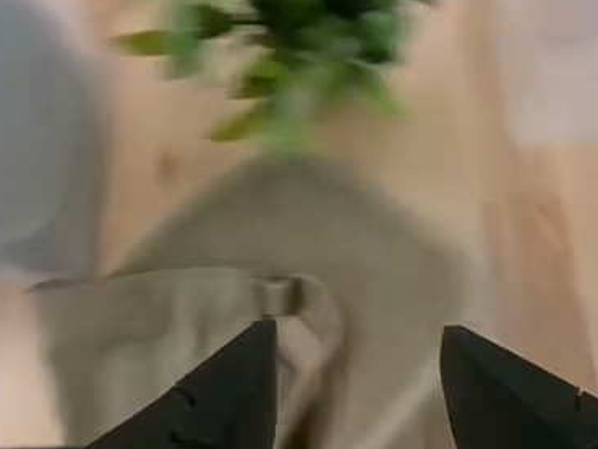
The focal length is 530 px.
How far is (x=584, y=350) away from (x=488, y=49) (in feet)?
0.713

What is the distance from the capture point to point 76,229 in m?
0.311

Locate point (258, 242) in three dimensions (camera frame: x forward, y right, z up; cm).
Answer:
(32.4, -2.5, -1.1)

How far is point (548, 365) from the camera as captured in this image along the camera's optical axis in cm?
28.6

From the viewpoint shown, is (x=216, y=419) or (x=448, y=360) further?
(x=448, y=360)

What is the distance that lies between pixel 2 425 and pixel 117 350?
84 mm

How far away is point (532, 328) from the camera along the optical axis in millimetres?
297

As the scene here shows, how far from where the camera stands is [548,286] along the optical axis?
0.307 metres

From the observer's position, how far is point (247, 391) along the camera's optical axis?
0.074 meters

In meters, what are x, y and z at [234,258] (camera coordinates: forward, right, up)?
(0.321, -0.039, -0.021)

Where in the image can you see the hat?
(281, 308)

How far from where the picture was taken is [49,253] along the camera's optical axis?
0.284 meters

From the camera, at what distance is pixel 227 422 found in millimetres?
65

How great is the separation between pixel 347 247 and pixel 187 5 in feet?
0.530

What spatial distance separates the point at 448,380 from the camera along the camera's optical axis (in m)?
0.098

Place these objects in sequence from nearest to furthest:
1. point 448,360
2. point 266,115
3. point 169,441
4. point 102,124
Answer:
point 169,441
point 448,360
point 266,115
point 102,124

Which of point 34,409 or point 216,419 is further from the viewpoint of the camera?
point 34,409

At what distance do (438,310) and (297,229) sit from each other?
0.324 feet
